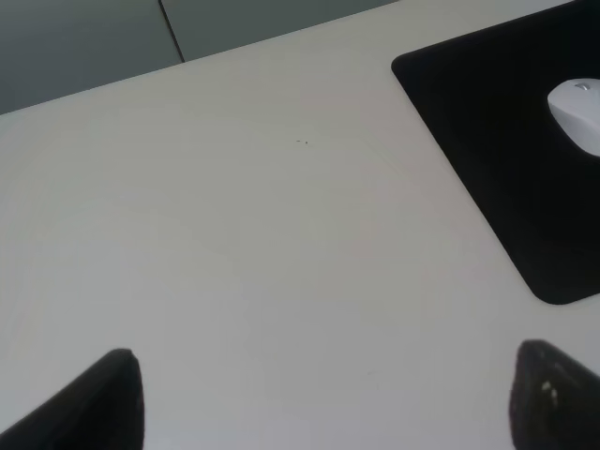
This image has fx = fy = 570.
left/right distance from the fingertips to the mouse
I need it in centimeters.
22.2 to the right
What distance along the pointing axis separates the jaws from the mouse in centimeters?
36.2
